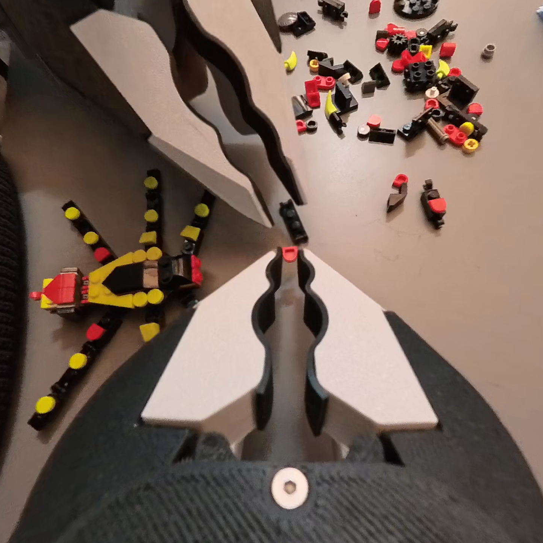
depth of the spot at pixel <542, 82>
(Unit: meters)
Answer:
0.186
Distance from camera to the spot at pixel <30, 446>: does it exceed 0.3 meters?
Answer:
Nope.
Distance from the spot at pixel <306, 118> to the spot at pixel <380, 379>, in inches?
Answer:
7.4
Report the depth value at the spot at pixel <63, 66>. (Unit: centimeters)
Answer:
11.4
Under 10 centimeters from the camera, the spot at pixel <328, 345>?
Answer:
Yep.
